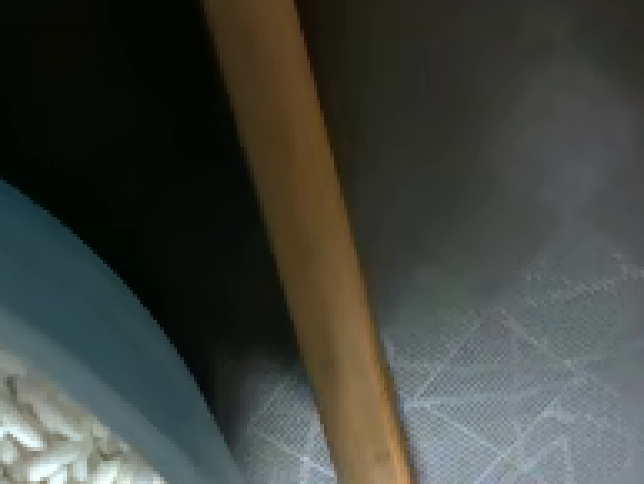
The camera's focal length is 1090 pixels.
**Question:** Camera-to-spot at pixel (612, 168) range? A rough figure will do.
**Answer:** Roughly 11 cm.

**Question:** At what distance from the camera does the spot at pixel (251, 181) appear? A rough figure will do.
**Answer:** 10 cm, roughly.

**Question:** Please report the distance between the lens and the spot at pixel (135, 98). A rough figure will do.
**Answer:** I'd estimate 10 cm.

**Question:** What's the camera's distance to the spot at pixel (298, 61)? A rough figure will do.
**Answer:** It's about 10 cm away.

